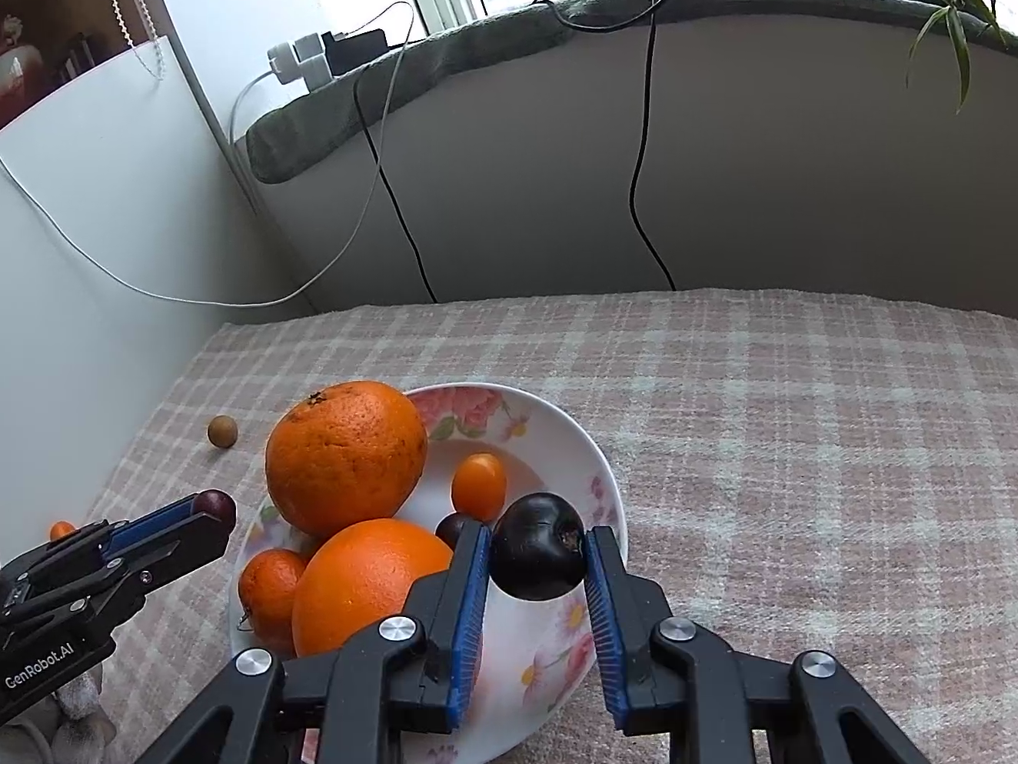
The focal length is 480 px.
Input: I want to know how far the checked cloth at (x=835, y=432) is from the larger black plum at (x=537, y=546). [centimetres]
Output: Estimated: 16.0 centimetres.
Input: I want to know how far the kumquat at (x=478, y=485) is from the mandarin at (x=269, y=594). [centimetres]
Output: Estimated: 9.6 centimetres.
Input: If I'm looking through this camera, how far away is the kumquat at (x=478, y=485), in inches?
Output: Its depth is about 7.6 inches.
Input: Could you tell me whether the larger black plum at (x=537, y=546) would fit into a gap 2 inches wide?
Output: Yes.
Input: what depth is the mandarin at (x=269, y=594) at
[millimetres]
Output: The mandarin at (x=269, y=594) sits about 149 millimetres away.
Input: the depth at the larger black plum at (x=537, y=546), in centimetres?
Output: Depth: 10.7 centimetres.
